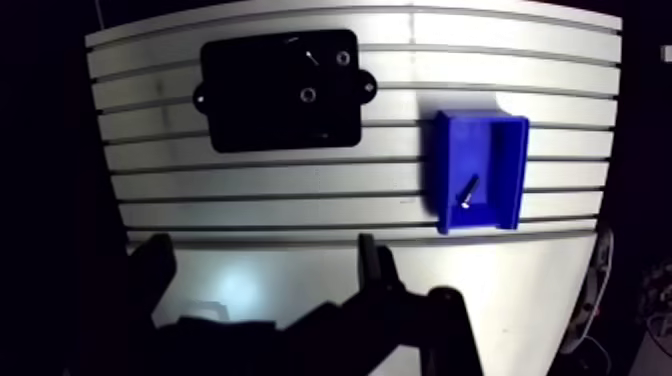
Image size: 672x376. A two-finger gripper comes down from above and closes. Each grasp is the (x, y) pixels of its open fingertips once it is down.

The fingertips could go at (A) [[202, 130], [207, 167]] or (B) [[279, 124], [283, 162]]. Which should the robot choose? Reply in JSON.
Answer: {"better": "B", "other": "misses"}

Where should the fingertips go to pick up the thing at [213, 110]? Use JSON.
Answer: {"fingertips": [[284, 131], [286, 154]]}

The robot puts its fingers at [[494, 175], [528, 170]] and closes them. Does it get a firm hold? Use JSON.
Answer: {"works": true}

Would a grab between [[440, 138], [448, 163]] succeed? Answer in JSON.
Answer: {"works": false, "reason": "too_narrow"}

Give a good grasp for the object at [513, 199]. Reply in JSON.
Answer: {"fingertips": [[431, 189], [455, 192]]}

